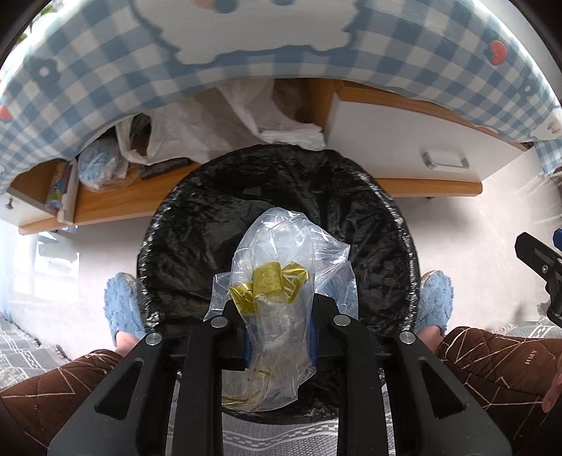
- Distance of the surface at [354, 170] from the lens?
- 205 mm
- Distance of the surface at [172, 240] from the lens?
- 212 mm
- Distance of the surface at [417, 218] from the lens?
- 475 mm
